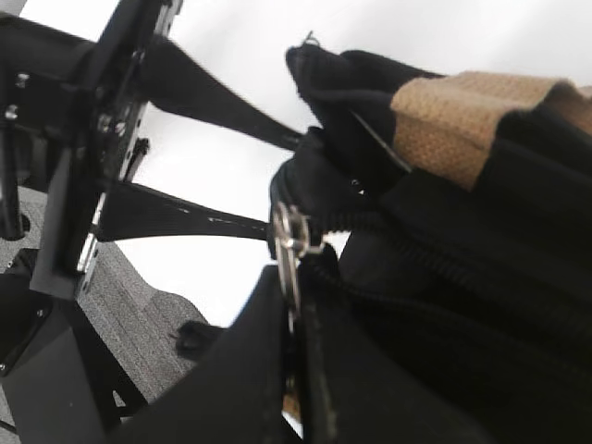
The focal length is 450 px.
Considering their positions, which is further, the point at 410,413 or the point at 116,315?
the point at 116,315

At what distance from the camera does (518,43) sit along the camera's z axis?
0.297 metres

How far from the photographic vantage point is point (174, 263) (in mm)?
423

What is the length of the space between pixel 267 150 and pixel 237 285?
11.8 centimetres

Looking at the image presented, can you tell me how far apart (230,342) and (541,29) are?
0.301 m

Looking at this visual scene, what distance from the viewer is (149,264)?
1.434 feet

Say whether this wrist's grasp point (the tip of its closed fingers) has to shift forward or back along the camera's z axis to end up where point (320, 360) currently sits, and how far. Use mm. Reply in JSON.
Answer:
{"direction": "back", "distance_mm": 45}

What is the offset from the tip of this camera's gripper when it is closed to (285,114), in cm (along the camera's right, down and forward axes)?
(-0.9, -10.1, 25.7)

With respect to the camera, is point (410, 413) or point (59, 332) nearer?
point (410, 413)

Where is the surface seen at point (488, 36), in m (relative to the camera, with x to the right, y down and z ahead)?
(0.128, -0.113, 0.306)

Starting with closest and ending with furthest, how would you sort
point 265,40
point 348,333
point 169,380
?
point 348,333 → point 265,40 → point 169,380

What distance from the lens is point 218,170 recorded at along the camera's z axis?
409 millimetres

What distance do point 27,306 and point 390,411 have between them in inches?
19.06

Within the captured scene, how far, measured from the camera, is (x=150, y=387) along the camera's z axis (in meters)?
1.283

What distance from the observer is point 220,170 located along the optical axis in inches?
16.05

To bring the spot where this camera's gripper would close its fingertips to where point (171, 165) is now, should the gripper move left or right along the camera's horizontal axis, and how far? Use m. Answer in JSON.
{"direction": "left", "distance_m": 0.120}

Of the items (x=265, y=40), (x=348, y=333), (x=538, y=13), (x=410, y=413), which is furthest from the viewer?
(x=265, y=40)

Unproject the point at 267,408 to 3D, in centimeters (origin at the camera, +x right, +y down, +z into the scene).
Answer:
(-0.4, 2.8, 6.2)

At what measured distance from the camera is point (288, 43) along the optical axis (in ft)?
1.258

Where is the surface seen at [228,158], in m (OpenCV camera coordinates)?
(-0.062, -0.042, 0.404)

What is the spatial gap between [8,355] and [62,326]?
0.061 metres

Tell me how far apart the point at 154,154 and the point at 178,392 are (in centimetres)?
41.0

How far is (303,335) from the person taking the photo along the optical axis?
0.088 m

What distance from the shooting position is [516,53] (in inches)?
11.70

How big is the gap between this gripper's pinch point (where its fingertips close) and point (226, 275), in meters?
0.283

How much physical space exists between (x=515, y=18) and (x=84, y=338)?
44.9cm

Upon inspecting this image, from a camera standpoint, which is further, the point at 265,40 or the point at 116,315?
the point at 116,315
